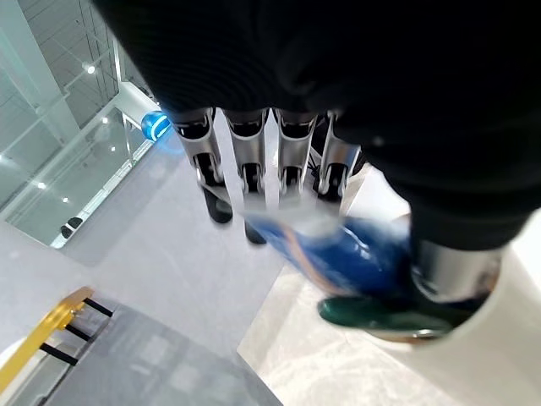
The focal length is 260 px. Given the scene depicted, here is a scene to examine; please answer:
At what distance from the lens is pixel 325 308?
118 mm

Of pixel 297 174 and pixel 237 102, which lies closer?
pixel 237 102

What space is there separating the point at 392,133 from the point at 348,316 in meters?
0.083

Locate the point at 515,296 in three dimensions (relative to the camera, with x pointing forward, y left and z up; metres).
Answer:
(0.134, -0.122, -0.040)

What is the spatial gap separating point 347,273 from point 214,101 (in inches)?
3.27

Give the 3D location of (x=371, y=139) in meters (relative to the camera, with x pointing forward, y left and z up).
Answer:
(0.061, -0.022, 0.018)

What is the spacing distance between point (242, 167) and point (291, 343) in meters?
0.330

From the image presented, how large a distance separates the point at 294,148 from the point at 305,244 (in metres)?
0.051

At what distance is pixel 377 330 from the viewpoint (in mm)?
115

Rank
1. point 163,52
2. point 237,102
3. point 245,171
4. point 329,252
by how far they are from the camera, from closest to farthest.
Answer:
point 163,52 < point 237,102 < point 329,252 < point 245,171

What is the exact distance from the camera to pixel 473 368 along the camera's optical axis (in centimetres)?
14.3

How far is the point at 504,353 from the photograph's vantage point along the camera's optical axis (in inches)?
5.43

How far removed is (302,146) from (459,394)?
0.575 ft

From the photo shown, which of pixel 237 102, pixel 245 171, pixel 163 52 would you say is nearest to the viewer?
pixel 163 52

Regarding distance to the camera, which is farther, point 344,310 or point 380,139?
point 344,310

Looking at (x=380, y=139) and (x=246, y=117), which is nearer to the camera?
(x=380, y=139)

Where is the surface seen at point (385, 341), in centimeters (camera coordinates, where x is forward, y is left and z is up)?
(13.4, -5.6, -6.2)

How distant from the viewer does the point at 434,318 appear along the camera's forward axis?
11.7 cm

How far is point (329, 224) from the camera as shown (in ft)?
0.373

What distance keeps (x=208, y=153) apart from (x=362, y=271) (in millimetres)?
88

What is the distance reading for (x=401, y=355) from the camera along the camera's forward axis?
0.142 m

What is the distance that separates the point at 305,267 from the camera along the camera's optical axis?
0.394 feet

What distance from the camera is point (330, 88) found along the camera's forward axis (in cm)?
5.5
